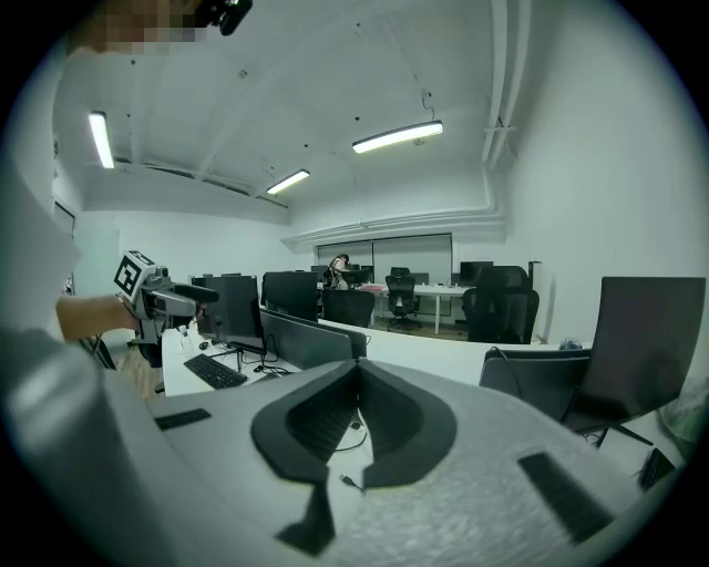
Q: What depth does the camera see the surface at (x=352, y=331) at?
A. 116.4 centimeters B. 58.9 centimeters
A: B
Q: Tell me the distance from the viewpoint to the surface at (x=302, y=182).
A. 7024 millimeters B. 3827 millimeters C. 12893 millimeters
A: B
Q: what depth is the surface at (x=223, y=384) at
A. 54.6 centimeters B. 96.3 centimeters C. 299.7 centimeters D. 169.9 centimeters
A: A
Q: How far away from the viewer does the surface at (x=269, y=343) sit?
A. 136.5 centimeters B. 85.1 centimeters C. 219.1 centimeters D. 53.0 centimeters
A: B
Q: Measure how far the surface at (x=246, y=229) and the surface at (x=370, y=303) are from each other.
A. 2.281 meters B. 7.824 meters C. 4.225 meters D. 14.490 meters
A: C
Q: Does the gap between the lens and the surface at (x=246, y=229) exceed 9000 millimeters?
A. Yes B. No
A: B
